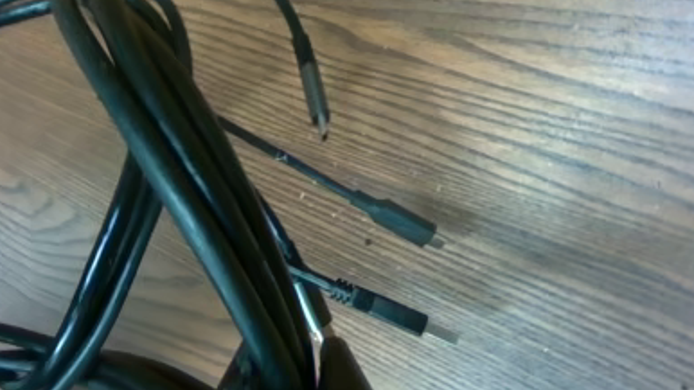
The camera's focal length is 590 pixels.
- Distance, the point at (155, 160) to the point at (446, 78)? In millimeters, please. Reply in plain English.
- In the real scene, the point at (155, 160) and the point at (446, 78) are separated by 201 millimeters, point to point.
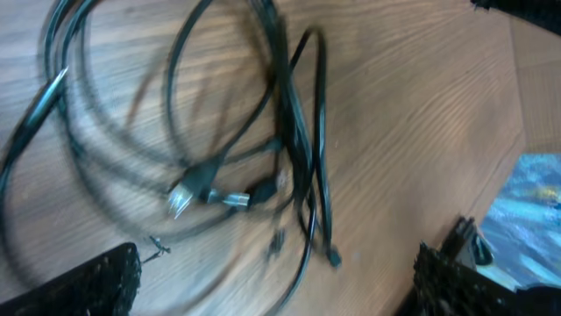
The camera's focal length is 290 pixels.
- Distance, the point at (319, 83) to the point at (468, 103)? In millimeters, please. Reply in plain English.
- In the real scene, the point at (319, 83) and the point at (468, 103) are separated by 348 millimeters, point to point.
